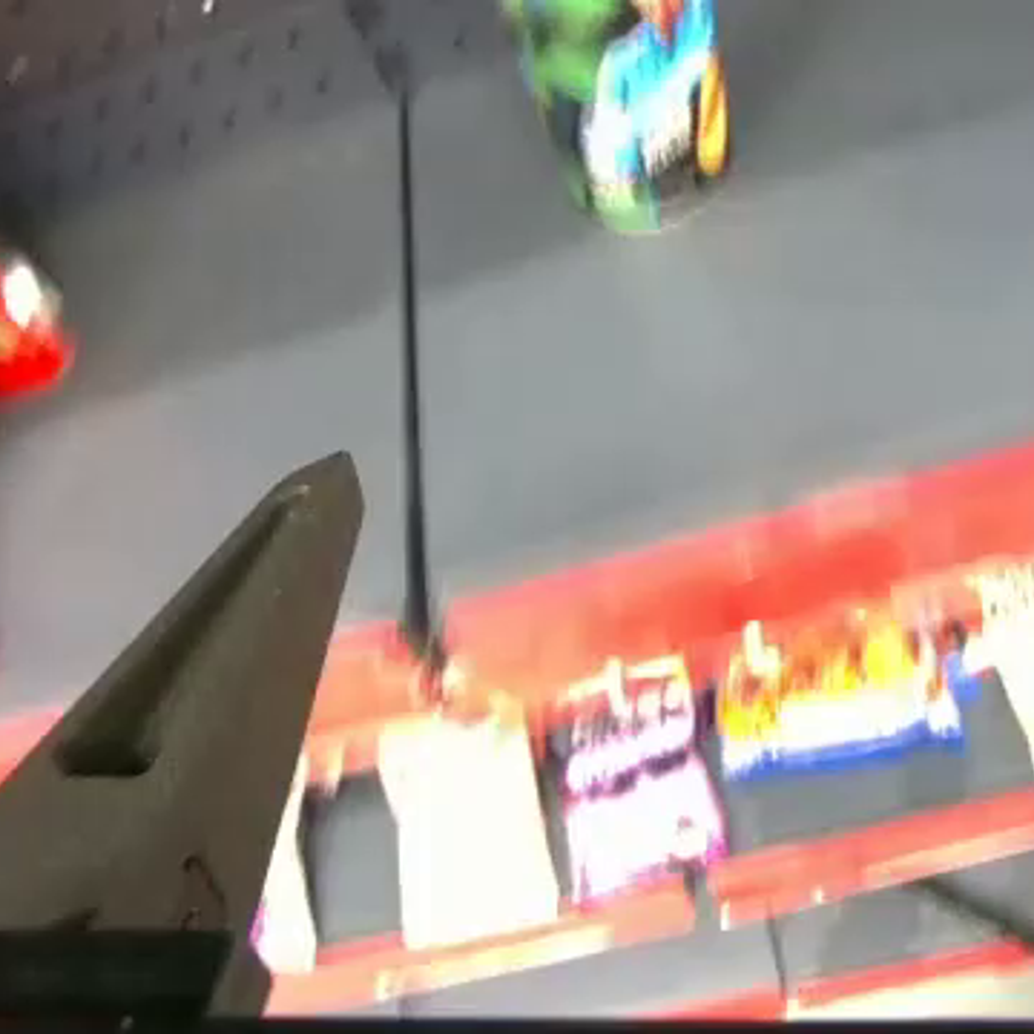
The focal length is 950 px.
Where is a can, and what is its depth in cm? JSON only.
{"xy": [618, 56], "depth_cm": 30.1}
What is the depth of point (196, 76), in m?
0.446
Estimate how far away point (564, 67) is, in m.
0.316
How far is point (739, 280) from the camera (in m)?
0.333
